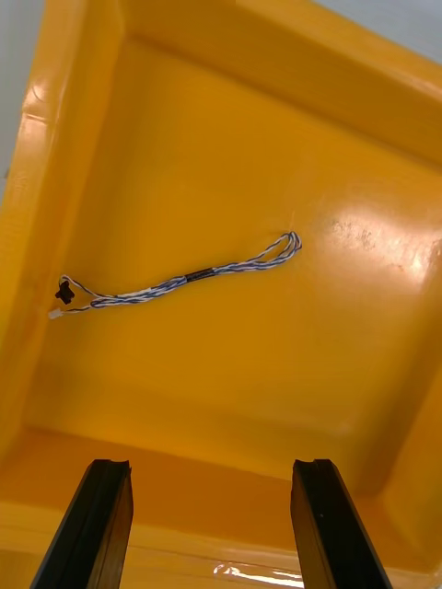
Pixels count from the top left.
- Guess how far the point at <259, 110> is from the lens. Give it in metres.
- roughly 0.236 meters
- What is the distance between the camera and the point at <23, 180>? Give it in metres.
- roughly 0.165 meters
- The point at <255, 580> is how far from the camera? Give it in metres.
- roughly 0.232 meters
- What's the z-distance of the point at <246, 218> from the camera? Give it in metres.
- roughly 0.249 meters
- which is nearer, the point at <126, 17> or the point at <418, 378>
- the point at <126, 17>
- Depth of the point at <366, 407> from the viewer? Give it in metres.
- roughly 0.294 meters
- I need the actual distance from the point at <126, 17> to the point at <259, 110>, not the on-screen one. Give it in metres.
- roughly 0.093 meters
